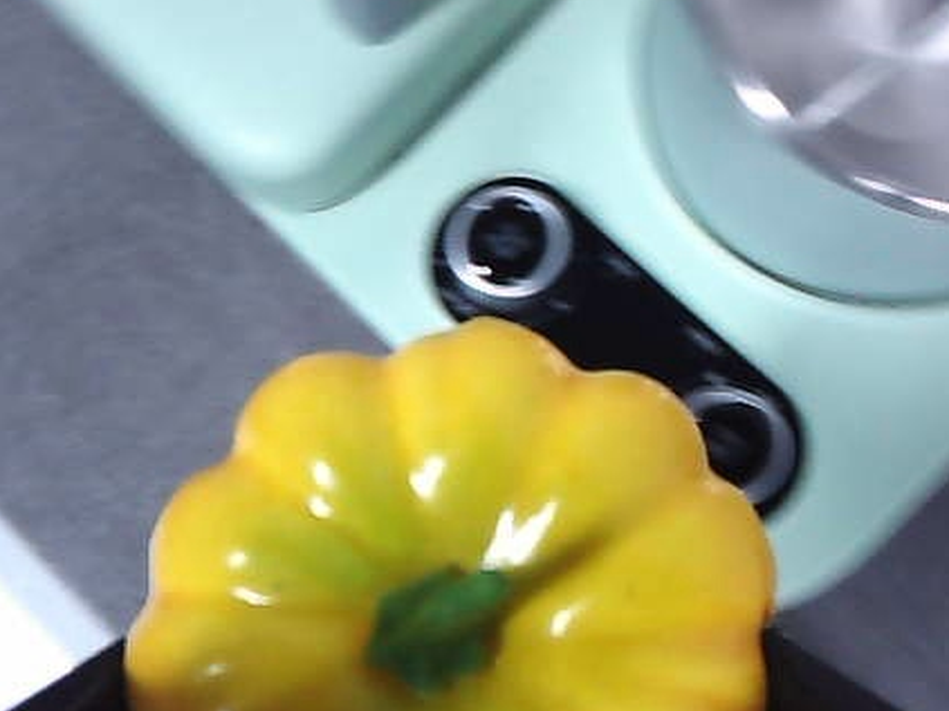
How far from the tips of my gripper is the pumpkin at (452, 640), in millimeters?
17 millimeters.
